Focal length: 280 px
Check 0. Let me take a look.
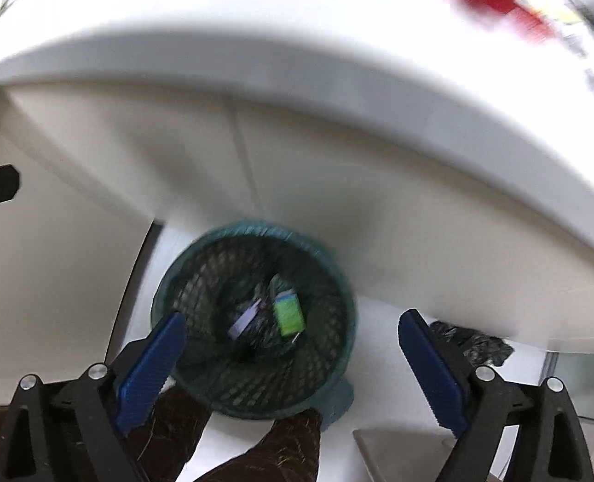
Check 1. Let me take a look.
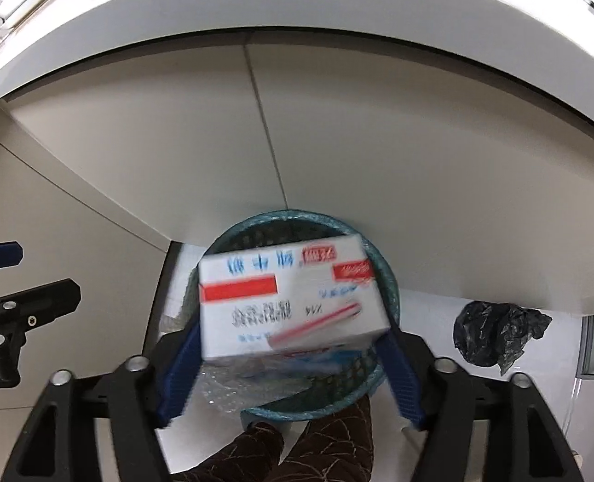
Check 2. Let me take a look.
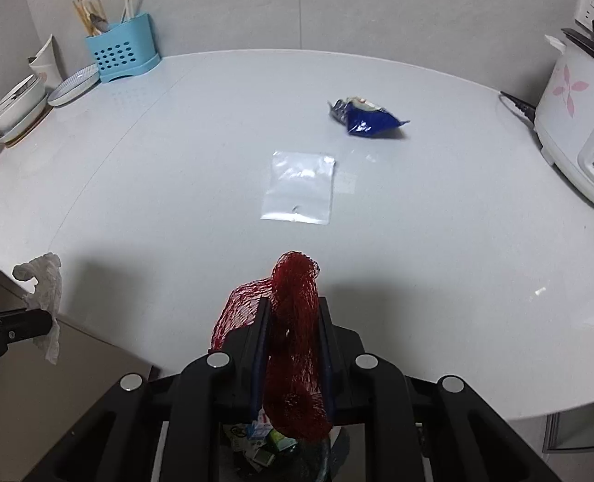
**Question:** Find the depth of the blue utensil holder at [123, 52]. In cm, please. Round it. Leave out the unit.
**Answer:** 41

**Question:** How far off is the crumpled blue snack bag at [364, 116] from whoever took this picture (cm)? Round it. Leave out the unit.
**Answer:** 28

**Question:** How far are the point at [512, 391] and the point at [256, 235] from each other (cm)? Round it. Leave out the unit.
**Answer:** 26

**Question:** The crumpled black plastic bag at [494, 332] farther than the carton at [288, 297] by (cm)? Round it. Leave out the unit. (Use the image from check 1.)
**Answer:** 57

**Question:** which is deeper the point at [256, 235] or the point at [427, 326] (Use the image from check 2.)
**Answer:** point at [256, 235]

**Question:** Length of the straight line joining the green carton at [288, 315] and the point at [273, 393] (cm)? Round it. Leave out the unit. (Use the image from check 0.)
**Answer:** 18

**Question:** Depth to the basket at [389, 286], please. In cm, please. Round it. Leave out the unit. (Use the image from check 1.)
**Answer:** 35

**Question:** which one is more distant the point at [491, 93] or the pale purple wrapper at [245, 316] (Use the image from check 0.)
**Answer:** pale purple wrapper at [245, 316]

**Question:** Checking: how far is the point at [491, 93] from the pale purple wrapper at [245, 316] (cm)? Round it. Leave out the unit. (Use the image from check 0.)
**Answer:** 58

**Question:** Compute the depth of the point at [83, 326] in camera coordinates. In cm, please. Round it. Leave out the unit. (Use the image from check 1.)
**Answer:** 50

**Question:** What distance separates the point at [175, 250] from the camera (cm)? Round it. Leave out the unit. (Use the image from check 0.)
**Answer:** 89

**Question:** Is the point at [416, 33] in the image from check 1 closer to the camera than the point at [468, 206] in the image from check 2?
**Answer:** Yes.

